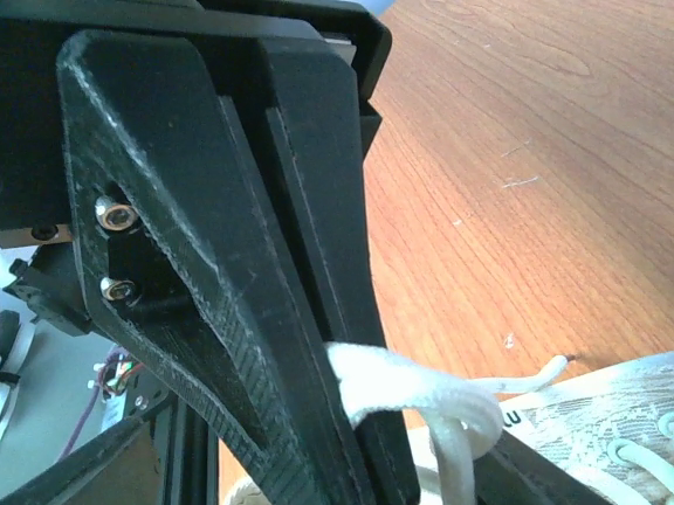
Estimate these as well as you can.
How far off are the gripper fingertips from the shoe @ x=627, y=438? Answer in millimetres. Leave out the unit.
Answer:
101
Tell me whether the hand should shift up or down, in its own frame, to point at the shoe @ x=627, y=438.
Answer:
down
